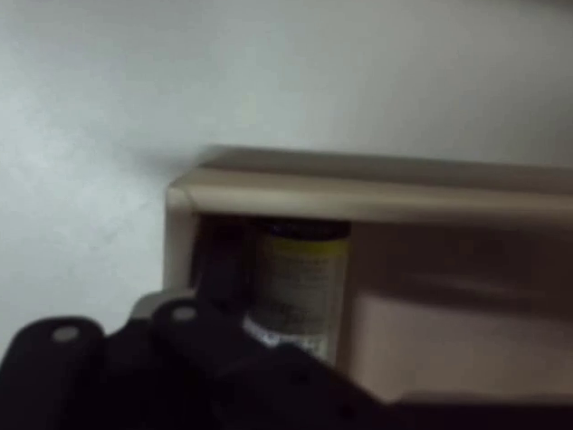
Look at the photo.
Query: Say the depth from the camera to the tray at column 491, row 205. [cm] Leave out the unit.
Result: 15.9
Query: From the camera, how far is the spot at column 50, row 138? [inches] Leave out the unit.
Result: 6.9
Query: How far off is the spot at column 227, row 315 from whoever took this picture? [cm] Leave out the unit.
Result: 12.6
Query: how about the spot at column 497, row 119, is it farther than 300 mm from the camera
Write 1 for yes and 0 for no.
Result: 0
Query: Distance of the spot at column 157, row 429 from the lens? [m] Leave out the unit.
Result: 0.119
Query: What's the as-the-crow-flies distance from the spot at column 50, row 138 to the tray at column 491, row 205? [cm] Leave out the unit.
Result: 11.4
